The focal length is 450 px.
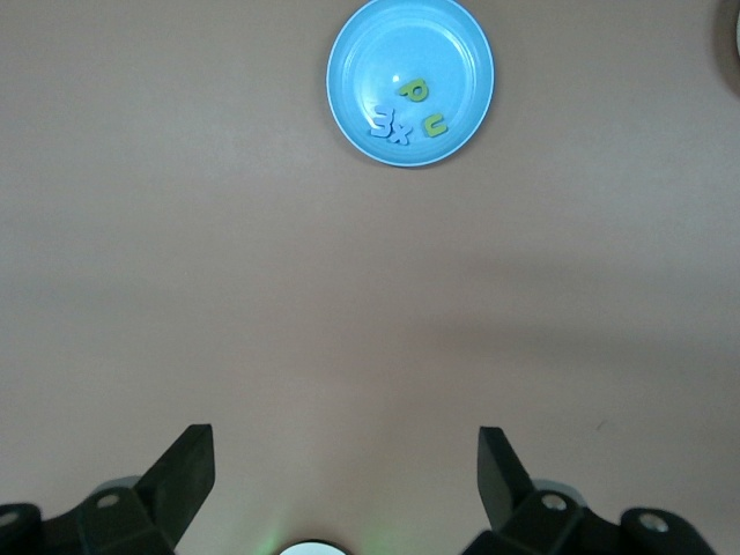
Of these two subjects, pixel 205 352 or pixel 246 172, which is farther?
pixel 205 352

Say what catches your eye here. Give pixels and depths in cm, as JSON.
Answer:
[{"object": "blue plate", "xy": [377, 53], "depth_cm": 54.5}]

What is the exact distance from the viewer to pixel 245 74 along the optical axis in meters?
0.563

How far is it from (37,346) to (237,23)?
1.761 feet

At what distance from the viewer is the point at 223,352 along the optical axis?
63.8 centimetres

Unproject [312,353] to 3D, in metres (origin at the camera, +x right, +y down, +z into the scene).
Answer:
(-0.086, 0.100, 0.631)

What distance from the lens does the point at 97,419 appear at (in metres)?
0.671

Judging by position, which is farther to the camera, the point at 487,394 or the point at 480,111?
the point at 487,394

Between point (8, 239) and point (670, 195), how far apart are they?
891mm

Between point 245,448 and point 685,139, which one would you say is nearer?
point 685,139

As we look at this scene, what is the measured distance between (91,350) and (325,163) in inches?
17.22

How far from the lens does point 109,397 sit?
0.663 metres

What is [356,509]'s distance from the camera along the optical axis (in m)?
0.677

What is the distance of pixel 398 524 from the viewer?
2.226 ft

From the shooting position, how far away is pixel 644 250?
1.898ft

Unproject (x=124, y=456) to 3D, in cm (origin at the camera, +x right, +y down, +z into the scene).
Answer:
(-38.2, 26.6, 68.1)

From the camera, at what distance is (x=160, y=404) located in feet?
2.167

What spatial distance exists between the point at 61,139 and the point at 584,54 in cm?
67.8
